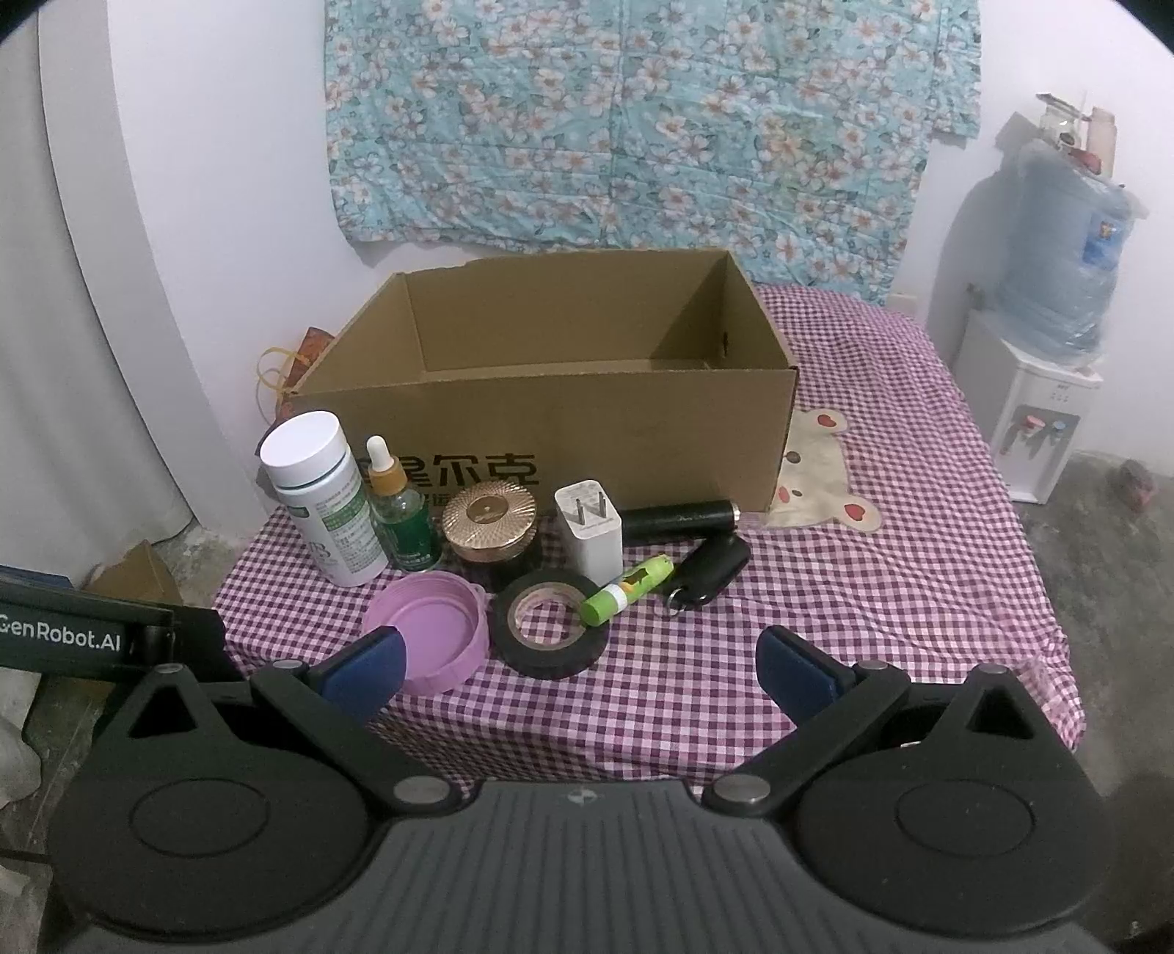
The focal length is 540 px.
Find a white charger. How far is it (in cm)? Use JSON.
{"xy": [588, 521], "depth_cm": 25.7}
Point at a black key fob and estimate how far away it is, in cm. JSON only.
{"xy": [711, 568], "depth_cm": 26.5}
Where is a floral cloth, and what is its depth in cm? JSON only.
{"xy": [764, 130], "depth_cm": 78.3}
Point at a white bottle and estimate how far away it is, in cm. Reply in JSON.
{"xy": [307, 459], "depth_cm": 23.7}
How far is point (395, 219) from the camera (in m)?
0.990
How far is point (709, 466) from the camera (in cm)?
29.8
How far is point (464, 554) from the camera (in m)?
0.267
